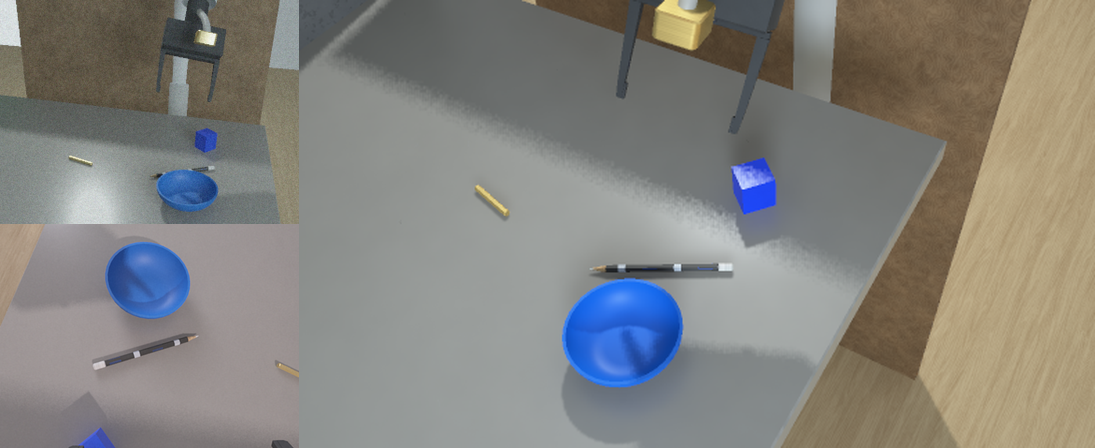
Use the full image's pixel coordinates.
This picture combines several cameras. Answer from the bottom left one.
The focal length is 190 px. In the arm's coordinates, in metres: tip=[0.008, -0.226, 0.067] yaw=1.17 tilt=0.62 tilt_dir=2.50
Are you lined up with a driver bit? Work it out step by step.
Driver bit: pixel (295, 373)
Spot straight below the gripper: (149, 417)
Error right in the picture ≈ 0.207 m
Error up in the picture ≈ 0.050 m
Picture right, in the arm's axes = (cos(yaw), sin(yaw)) = (cos(1.17), sin(1.17)) = (0.390, 0.921)
Picture up, in the arm's axes = (-sin(yaw), cos(yaw)) = (-0.921, 0.390)
Move = error right × picture right + error up × picture up = 0.207 × (0.390, 0.921) + 0.050 × (-0.921, 0.390) = (0.035, 0.210) m
Goal = tip + move = (0.008, -0.226) + (0.035, 0.210) = (0.043, -0.016) m
Distance to move = √(0.035² + 0.210²) = 0.213 m
Lined up (within 0.02 m)? 0.213 ≥ 0.02, so no
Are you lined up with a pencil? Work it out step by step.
Pencil: pixel (142, 352)
Spot straight below the gripper: (149, 417)
Error right in the picture ≈ -0.009 m
Error up in the picture ≈ 0.077 m
Picture right, in the arm's axes = (cos(yaw), sin(yaw)) = (cos(1.17), sin(1.17)) = (0.390, 0.921)
Picture up, in the arm's axes = (-sin(yaw), cos(yaw)) = (-0.921, 0.390)
Move = error right × picture right + error up × picture up = -0.009 × (0.390, 0.921) + 0.077 × (-0.921, 0.390) = (-0.074, 0.022) m
Goal = tip + move = (0.008, -0.226) + (-0.074, 0.022) = (-0.066, -0.204) m
Distance to move = √((-0.074)² + 0.022²) = 0.077 m
Lined up (within 0.02 m)? 0.077 ≥ 0.02, so no
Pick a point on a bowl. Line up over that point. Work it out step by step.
Bowl: pixel (147, 280)
Spot straight below the gripper: (149, 417)
Error right in the picture ≈ -0.001 m
Error up in the picture ≈ 0.182 m
Picture right, in the arm's axes = (cos(yaw), sin(yaw)) = (cos(1.17), sin(1.17)) = (0.390, 0.921)
Picture up, in the arm's axes = (-sin(yaw), cos(yaw)) = (-0.921, 0.390)
Move = error right × picture right + error up × picture up = -0.001 × (0.390, 0.921) + 0.182 × (-0.921, 0.390) = (-0.168, 0.070) m
Goal = tip + move = (0.008, -0.226) + (-0.168, 0.070) = (-0.160, -0.156) m
Distance to move = √((-0.168)² + 0.070²) = 0.182 m
Lined up before the move (within 0.02 m)? 0.182 ≥ 0.02, so no
